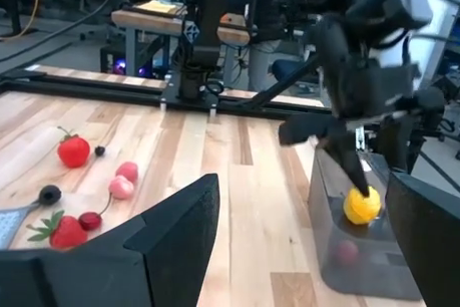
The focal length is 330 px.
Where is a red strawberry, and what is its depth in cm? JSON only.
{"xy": [72, 150], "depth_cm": 46.1}
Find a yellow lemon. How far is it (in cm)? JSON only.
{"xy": [362, 208], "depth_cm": 43.5}
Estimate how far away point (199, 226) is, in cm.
8.5
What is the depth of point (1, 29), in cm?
362.8
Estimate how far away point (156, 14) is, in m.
1.961
